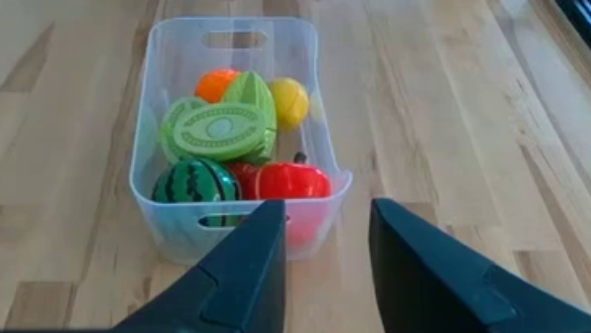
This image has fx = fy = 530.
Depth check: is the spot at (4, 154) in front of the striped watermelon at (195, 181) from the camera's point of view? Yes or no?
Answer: No.
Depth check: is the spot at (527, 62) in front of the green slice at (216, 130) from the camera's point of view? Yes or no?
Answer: No.
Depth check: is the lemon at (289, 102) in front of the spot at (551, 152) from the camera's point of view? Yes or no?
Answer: Yes.
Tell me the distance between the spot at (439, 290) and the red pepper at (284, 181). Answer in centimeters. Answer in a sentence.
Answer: The spot at (439, 290) and the red pepper at (284, 181) are 28.2 cm apart.
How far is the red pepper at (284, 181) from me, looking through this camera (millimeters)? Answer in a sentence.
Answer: From where the picture was taken, the red pepper at (284, 181) is about 352 mm away.
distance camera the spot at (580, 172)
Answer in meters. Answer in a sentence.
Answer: In camera coordinates, the spot at (580, 172) has a depth of 0.472 m.
